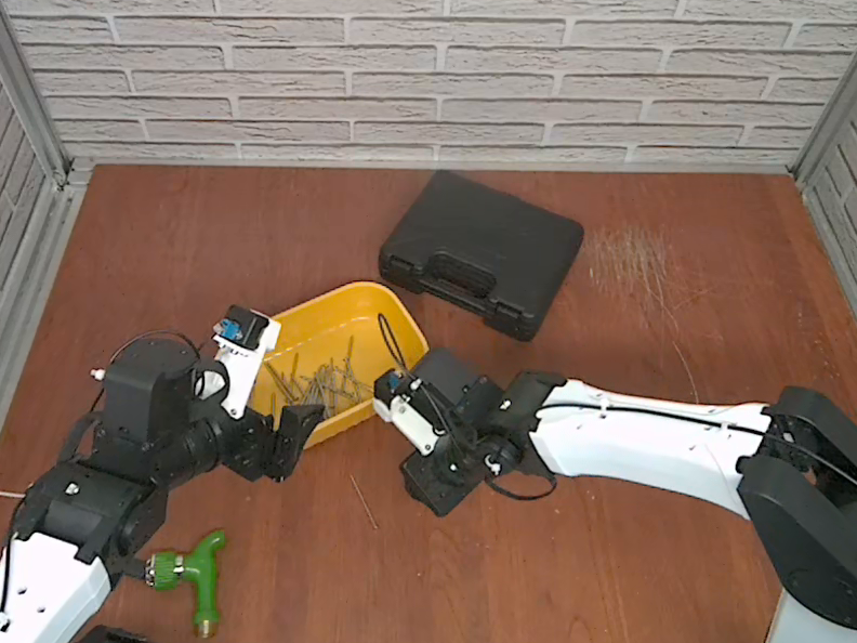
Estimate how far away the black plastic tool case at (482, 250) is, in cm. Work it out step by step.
Actual span: about 24.1 cm
Endpoints: (403, 211), (560, 288)
Span in pixels = sqrt((560 - 403)^2 + (288 - 211)^2) = 175 px
Focal length: about 780 px
Distance from the camera = focal length * actual span / span in pixels = 780 * 24.1 / 175 = 107.4 cm
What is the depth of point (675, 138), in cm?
123.3
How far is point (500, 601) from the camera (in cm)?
83.7
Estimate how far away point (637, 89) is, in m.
1.16
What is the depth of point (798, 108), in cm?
118.0
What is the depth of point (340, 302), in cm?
99.6
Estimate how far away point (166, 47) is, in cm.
110.3
